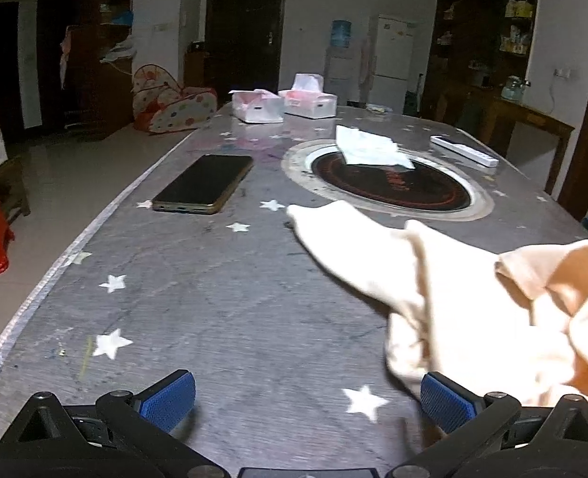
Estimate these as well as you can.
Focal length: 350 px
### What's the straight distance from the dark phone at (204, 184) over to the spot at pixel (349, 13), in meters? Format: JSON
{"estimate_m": 4.72}

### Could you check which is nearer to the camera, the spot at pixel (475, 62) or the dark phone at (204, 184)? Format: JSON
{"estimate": "dark phone at (204, 184)"}

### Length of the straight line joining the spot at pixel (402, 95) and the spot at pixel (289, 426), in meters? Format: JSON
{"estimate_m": 4.68}

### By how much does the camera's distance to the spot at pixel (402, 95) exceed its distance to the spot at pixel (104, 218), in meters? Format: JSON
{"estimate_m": 3.83}

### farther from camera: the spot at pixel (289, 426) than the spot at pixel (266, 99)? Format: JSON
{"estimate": false}

